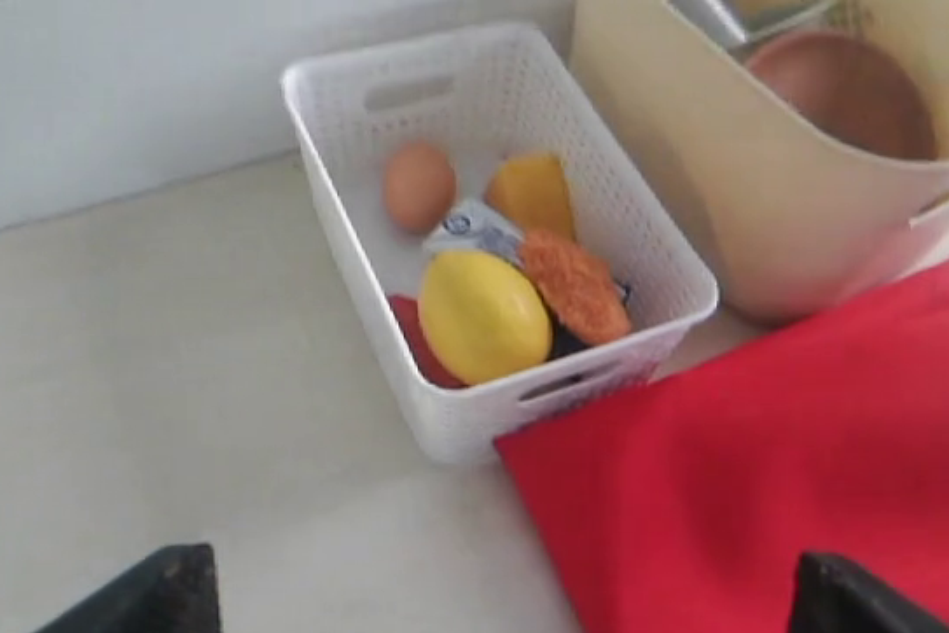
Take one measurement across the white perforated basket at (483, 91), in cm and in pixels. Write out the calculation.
True size ≈ 21.5 cm
Edge pixels: (406, 40), (585, 399)
Apparent size = √((585 − 406)² + (399 − 40)²) = 401 px
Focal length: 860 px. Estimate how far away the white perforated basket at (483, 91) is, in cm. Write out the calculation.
Depth = focal length × true size ÷ apparent size = 860 × 21.5 ÷ 401 = 46.1 cm
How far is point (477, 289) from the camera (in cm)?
38.4
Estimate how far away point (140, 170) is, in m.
0.484
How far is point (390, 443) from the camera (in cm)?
43.0
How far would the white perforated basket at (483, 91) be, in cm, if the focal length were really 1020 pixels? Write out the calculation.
Depth = focal length × true size ÷ apparent size = 1020 × 21.5 ÷ 401 = 54.7 cm
